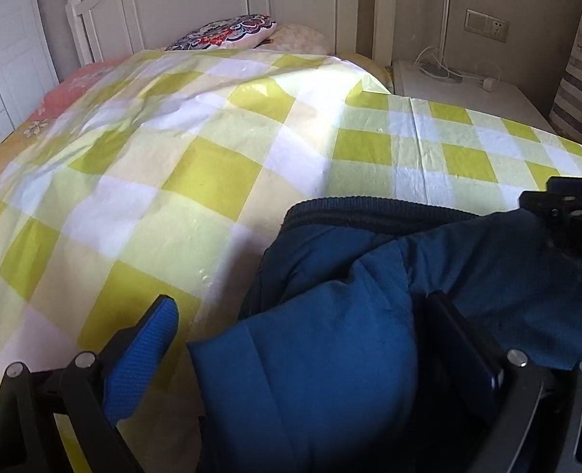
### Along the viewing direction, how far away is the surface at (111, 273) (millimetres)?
141mm

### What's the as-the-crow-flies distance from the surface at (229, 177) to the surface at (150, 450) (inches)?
6.8in

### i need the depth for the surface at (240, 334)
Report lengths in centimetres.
8.7cm

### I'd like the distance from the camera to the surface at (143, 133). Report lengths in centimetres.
21.1cm

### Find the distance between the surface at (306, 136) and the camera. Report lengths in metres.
0.249m

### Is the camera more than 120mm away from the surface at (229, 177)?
yes

